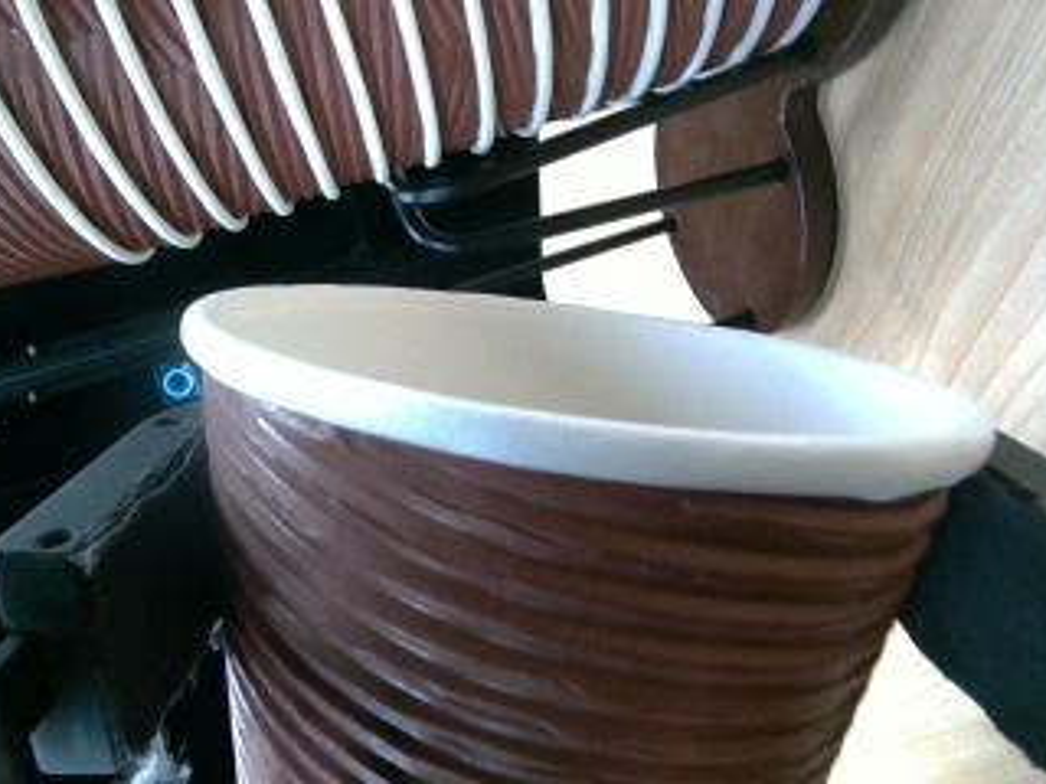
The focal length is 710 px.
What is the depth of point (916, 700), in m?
0.251
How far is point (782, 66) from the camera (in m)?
0.192
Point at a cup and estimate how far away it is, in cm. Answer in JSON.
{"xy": [570, 553], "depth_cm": 5.2}
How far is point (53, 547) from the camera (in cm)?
6.4
